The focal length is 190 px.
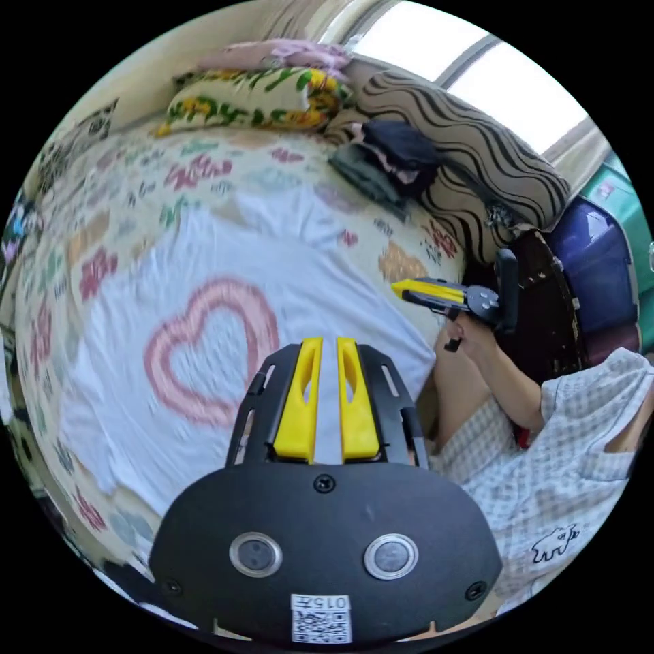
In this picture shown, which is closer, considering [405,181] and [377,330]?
[377,330]

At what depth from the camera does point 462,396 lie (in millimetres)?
389

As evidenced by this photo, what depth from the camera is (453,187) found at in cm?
58.3

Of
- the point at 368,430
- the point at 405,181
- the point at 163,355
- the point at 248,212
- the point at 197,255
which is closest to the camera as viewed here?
the point at 368,430

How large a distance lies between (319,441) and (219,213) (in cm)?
53.4

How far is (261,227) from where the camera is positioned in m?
0.385

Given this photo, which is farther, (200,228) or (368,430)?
(200,228)

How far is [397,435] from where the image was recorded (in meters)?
0.063

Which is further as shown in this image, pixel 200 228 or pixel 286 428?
pixel 200 228

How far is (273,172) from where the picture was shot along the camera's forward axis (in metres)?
0.463

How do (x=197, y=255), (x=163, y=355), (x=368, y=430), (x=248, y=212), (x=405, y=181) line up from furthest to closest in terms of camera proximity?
(x=405, y=181)
(x=248, y=212)
(x=197, y=255)
(x=163, y=355)
(x=368, y=430)

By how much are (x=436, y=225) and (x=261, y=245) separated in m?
0.777

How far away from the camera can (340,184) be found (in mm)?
547

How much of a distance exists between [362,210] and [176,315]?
578 millimetres

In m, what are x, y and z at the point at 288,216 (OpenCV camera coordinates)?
(-0.101, -0.288, 0.420)

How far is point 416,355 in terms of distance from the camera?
1.414 ft

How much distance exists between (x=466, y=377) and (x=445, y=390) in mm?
64

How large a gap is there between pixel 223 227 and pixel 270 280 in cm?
18.1

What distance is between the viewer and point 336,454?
30.6cm

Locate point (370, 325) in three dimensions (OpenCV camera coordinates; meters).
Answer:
(0.088, -0.016, 0.404)

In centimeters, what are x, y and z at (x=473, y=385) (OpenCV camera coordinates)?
(35.4, 12.8, 38.2)

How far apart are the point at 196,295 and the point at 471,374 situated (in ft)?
2.074

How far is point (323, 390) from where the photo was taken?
0.334 m
